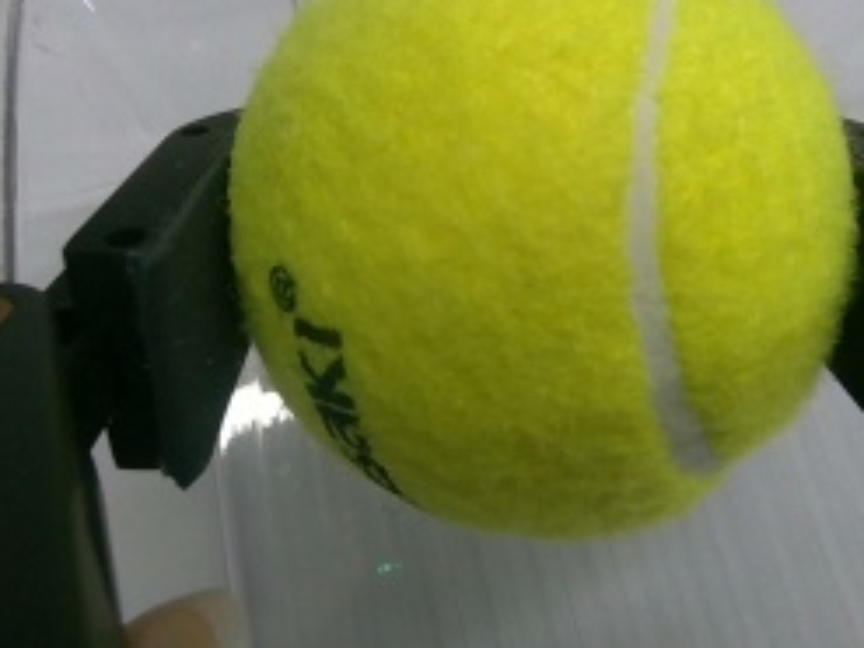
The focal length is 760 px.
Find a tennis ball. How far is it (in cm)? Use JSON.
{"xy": [540, 183], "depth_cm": 5.0}
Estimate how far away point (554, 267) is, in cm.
5.0
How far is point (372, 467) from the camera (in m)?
0.063
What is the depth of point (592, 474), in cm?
5.7
